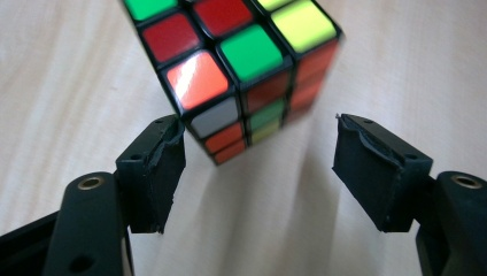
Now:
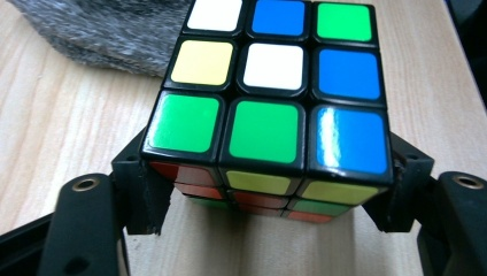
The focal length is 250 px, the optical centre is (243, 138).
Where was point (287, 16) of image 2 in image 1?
out of view
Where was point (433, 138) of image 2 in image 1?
[439, 54]
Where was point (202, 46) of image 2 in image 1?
out of view
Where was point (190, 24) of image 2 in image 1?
out of view
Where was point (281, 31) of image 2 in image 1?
out of view
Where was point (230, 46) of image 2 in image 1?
out of view
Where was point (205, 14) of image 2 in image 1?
out of view
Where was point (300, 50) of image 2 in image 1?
out of view
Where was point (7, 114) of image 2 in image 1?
out of view
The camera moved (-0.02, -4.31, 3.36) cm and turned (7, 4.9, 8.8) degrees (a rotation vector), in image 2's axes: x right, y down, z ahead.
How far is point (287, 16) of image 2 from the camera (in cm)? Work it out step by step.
In image 1: out of view, so can't triangulate
Depth by eye: about 7.0 cm
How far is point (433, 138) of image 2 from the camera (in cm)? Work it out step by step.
In image 1: (439, 54)
Lens distortion: small
Without the rotation = (439, 54) rotated by (-7, -4.9, -8.8) degrees = (389, 66)
Disparity in y = 66 - 138 = -72 px
Pixels from centre = 66 - 138 = -72 px
Depth = (focal length * move down - pixels from centre * move ahead) / disparity = (250 * (-4.31) - (-72) * 3.36) / (-72) = (-1077.5 - (-241.92)) / (-72) = -835.58 / (-72) = 11.6 cm
